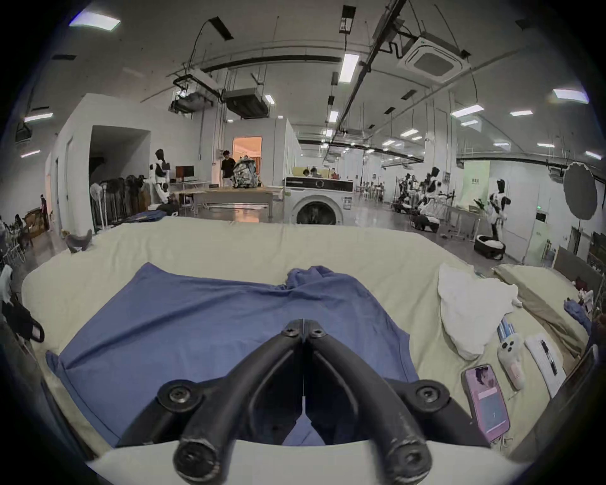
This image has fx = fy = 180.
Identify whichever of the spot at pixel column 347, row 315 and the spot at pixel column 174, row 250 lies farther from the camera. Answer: the spot at pixel column 174, row 250
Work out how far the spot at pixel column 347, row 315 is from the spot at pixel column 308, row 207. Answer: around 130.9 centimetres
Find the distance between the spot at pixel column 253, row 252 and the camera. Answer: around 62.0 centimetres
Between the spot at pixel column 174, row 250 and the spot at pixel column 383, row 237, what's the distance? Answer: around 94.6 centimetres
